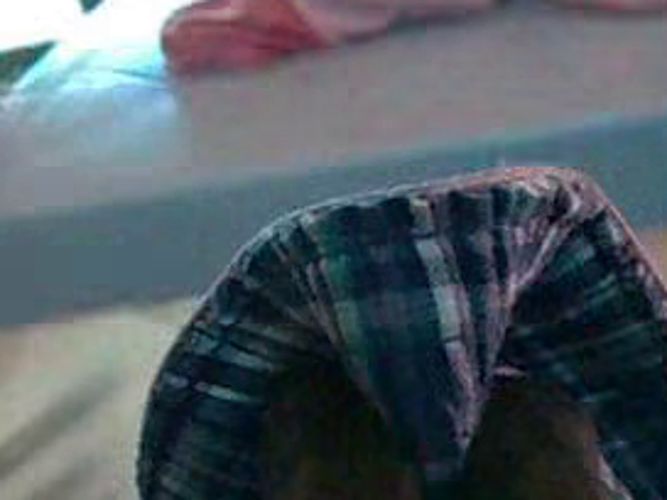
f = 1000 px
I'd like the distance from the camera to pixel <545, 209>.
The depth is 86 mm.
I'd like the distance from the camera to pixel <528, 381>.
The depth is 87 mm.
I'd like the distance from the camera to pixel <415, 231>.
The depth is 79 mm.
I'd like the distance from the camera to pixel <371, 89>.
The depth is 393 mm.
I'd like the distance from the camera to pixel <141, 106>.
The depth is 439 mm.
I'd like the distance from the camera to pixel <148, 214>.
The depth is 337 mm.
